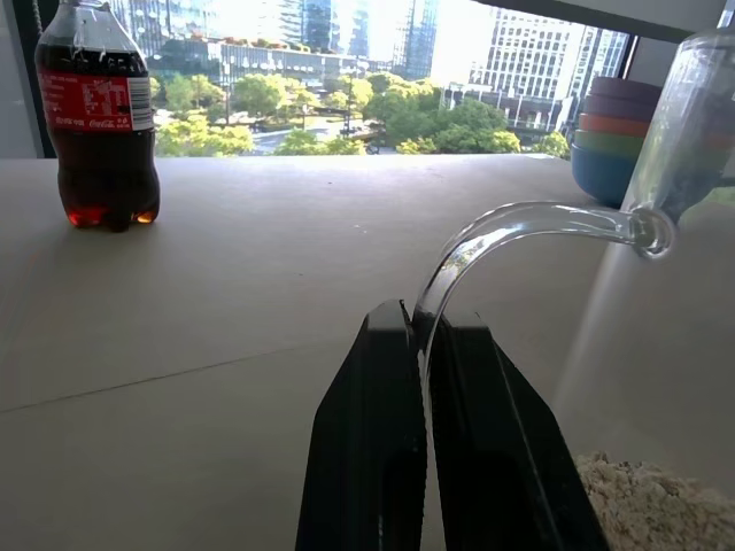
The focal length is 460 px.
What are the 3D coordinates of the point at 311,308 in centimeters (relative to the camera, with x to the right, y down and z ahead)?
(-3.0, 1.6, 23.1)

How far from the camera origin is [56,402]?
15.4 centimetres

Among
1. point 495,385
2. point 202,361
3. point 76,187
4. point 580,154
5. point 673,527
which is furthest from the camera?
point 580,154

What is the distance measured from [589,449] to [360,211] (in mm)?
274

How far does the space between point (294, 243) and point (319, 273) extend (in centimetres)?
4.7

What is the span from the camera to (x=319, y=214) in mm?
367

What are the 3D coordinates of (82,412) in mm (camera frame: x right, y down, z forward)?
(-98, 46, 151)

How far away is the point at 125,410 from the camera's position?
15.4 cm

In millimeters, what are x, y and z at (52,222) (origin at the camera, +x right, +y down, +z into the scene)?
(-213, -36, 297)

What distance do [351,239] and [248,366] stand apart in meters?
0.160

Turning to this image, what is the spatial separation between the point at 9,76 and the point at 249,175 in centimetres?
34.3

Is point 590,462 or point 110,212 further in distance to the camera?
point 110,212

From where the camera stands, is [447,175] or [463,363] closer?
[463,363]

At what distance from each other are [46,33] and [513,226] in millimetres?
291

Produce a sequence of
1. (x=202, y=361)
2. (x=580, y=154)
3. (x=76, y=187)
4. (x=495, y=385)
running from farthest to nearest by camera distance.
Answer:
(x=580, y=154) > (x=76, y=187) > (x=202, y=361) > (x=495, y=385)

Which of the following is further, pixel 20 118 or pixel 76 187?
pixel 20 118

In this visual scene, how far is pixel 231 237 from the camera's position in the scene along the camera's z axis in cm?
30.5

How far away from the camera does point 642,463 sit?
0.460 feet

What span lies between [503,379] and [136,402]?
0.139 metres

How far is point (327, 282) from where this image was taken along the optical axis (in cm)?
25.8

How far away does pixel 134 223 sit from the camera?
31.0 cm

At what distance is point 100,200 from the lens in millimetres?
281

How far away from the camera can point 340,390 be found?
0.232 feet
